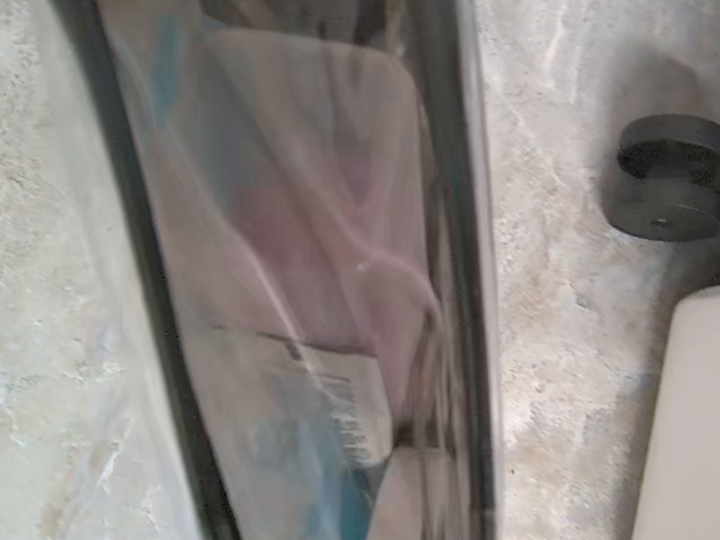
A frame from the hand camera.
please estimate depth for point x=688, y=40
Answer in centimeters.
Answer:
34.7
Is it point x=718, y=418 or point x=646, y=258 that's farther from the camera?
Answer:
point x=646, y=258
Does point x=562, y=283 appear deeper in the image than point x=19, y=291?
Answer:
yes
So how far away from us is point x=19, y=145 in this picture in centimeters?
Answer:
26.6
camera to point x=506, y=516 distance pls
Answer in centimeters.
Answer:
29.3
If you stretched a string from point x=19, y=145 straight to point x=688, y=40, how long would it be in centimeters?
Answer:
33.7
